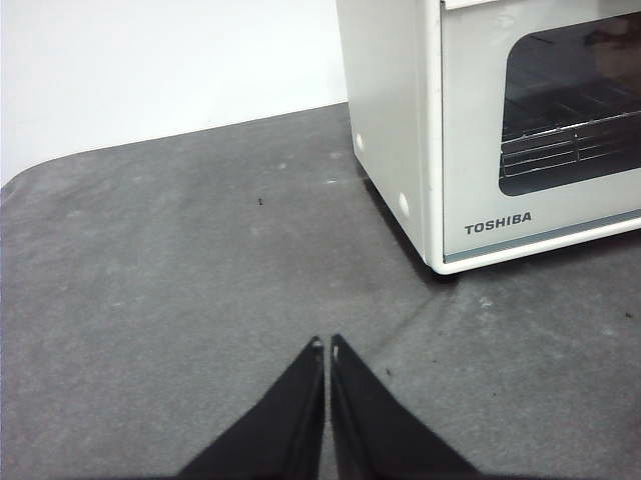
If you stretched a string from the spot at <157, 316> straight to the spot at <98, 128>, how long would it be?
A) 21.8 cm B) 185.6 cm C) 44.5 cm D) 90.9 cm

C

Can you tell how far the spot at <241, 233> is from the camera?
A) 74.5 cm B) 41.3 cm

B

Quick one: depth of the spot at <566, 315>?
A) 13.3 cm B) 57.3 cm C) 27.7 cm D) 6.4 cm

C

